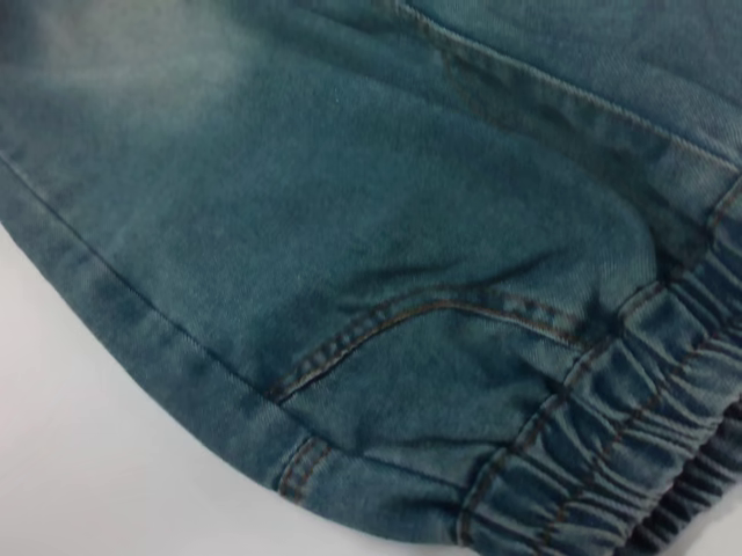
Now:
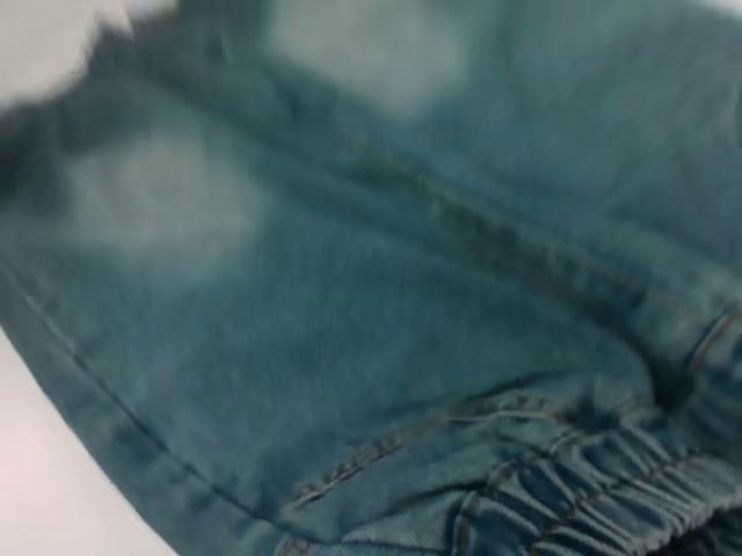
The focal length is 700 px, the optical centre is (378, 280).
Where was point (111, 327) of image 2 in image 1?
[85, 175]
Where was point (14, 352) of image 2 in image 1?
out of view
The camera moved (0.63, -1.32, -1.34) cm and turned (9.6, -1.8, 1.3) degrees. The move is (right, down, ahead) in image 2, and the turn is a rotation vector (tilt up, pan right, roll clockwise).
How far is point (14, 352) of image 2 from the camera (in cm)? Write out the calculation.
Match in image 1: out of view, so can't triangulate
Depth by eye ≈ 37.2 cm
